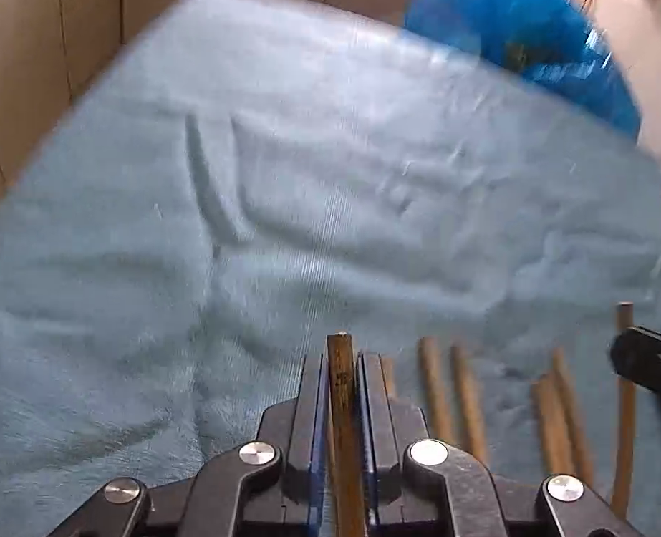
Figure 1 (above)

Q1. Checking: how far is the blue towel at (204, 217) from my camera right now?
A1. ~23.9cm

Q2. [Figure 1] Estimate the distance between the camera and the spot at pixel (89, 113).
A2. ~26.1cm

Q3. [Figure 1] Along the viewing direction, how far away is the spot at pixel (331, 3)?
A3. ~121.4cm

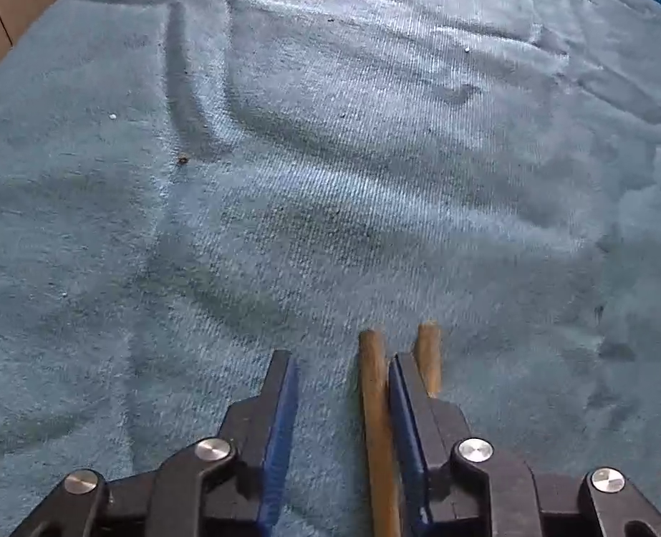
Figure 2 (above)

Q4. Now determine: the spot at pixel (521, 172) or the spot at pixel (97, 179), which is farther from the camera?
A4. The spot at pixel (521, 172)

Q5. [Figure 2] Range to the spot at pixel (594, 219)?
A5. ~16.5cm

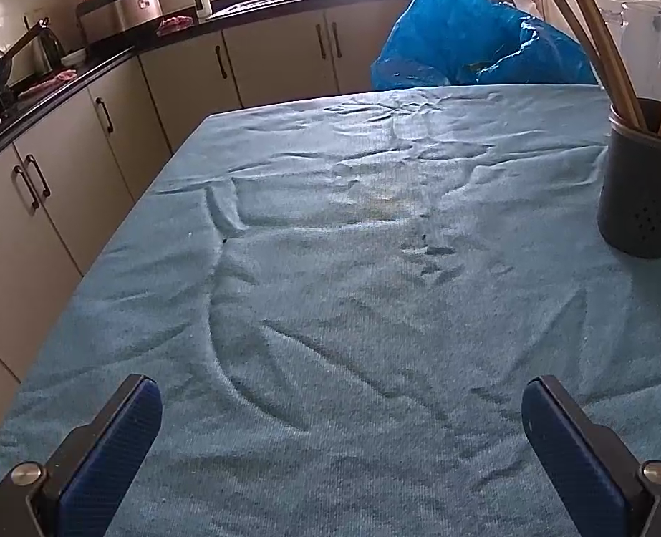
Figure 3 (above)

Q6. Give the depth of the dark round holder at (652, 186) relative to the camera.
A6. ~23.8cm

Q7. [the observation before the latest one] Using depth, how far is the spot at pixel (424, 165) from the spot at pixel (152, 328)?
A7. ~11.5cm

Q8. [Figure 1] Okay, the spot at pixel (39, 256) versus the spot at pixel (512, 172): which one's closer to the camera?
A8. The spot at pixel (39, 256)

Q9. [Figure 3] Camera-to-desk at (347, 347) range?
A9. ~26.7cm

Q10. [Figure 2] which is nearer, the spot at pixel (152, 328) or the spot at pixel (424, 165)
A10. The spot at pixel (152, 328)

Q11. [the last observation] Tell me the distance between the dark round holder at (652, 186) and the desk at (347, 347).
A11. ~23.4cm

